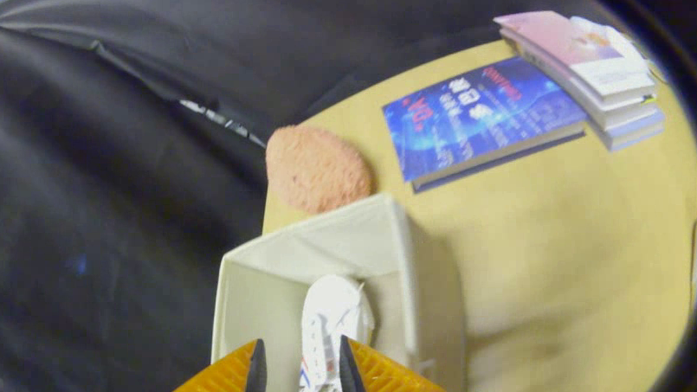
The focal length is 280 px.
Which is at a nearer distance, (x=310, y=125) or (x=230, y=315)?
(x=230, y=315)

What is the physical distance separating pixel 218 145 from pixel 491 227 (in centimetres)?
65.7

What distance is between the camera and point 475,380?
0.215 metres

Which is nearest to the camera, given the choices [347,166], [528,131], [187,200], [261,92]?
[528,131]

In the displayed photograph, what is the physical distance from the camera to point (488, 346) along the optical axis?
23.2cm

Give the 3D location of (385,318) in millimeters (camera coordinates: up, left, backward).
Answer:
(-166, -50, -313)

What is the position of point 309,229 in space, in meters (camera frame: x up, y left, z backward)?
(-0.032, 0.032, -0.232)

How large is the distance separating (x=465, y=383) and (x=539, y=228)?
0.674ft

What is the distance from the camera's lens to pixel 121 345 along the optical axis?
12.95 inches

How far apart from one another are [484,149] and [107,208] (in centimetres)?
64.0

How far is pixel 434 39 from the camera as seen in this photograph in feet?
1.721

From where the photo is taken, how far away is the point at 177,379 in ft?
1.264

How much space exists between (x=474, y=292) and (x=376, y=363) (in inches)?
8.35

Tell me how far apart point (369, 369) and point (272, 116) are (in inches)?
28.75

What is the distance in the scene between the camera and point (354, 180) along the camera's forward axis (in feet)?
1.250

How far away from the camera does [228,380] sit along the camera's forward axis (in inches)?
3.26

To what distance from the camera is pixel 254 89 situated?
0.639 metres

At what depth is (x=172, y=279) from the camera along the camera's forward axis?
18.90 inches

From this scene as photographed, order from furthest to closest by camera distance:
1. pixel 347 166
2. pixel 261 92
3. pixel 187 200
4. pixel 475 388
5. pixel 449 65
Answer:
1. pixel 261 92
2. pixel 187 200
3. pixel 449 65
4. pixel 347 166
5. pixel 475 388

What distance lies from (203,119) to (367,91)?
427mm

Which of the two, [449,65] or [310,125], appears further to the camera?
[310,125]

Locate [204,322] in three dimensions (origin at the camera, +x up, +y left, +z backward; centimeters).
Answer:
(-31.2, 30.9, -50.2)

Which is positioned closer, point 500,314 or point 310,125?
point 500,314
